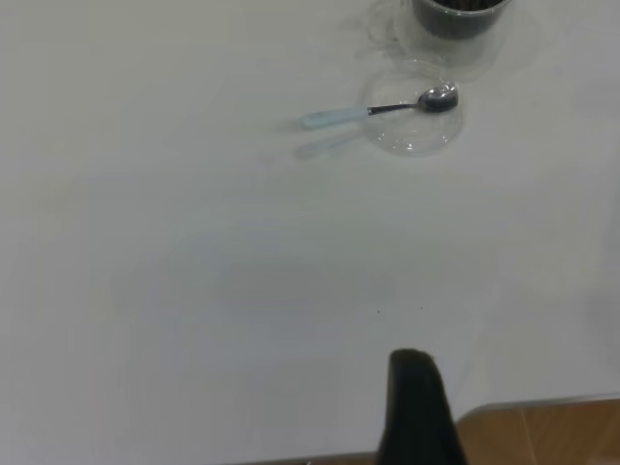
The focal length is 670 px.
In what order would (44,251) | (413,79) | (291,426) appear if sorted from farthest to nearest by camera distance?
1. (413,79)
2. (44,251)
3. (291,426)

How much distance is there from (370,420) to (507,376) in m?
0.40

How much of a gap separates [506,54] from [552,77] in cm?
4.4

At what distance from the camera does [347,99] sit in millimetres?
568

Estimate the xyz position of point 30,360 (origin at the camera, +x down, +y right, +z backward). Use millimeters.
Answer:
(90, -196, -471)

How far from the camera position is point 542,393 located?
1.511 ft

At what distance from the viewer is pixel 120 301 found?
489 mm

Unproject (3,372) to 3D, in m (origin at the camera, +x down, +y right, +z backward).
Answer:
(0.098, -0.213, -0.467)

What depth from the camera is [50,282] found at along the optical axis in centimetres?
49.5

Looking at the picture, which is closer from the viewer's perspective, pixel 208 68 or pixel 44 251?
pixel 44 251

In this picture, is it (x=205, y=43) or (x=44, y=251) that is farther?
(x=205, y=43)

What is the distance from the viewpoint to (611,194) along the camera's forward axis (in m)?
0.53

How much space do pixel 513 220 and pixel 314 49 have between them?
22.7cm

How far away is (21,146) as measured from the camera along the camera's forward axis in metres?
0.55

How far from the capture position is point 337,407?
45.7cm

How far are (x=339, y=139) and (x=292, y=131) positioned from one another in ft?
0.13

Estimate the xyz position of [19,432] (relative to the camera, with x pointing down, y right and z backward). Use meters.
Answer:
(0.134, -0.195, -0.450)

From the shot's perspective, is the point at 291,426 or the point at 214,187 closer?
the point at 291,426

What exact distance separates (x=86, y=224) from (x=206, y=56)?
0.599 ft

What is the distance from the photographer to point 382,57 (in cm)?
58.7

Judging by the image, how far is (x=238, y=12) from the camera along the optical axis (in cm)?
61.0

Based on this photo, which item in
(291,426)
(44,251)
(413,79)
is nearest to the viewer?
(291,426)

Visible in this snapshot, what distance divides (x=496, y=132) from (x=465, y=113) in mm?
31
